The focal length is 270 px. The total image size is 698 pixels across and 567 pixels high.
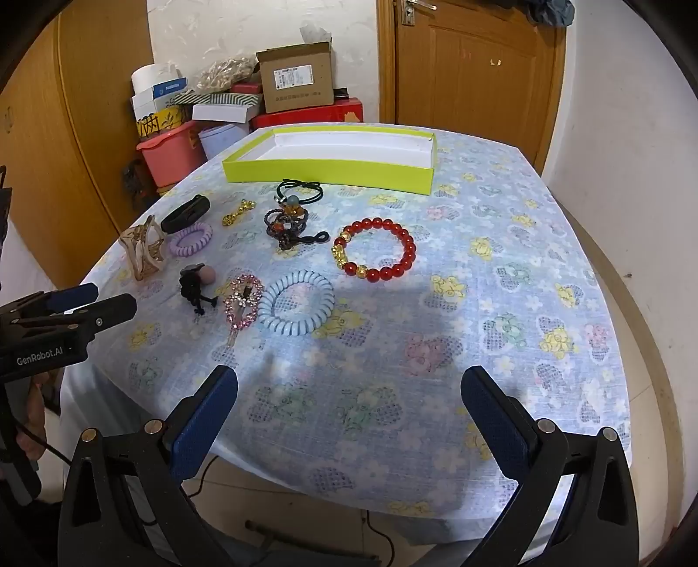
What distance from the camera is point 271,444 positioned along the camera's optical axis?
12.3cm

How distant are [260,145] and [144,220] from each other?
0.223 meters

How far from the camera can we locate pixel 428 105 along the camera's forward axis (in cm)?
87.7

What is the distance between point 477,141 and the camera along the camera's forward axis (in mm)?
423

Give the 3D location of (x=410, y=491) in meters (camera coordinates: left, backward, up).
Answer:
(-0.031, -0.103, -0.099)

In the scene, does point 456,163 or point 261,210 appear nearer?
point 261,210

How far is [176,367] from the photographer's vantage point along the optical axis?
0.153m

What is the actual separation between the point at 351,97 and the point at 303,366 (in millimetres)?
1108

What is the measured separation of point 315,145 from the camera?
0.401 m

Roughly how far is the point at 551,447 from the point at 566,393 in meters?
0.119

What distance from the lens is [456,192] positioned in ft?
0.928

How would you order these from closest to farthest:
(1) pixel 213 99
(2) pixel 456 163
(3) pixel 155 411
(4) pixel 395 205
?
(3) pixel 155 411
(4) pixel 395 205
(2) pixel 456 163
(1) pixel 213 99

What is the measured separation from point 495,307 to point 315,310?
13.0 cm

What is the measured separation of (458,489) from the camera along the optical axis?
100 mm

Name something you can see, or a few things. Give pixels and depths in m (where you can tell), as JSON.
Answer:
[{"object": "dark bead bracelet", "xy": [286, 225]}, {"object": "pink rhinestone clip", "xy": [244, 301], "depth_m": 0.182}, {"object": "black charm tie", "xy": [196, 284]}, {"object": "lime-green tray", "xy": [327, 169], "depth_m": 0.285}, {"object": "purple coil tie", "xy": [191, 240]}, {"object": "red bead bracelet", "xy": [378, 251]}]

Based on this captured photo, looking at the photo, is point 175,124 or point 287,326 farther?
point 175,124

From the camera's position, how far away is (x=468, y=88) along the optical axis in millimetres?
799

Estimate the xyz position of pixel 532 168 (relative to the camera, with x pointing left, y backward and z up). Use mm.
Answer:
(-325, -353, 218)
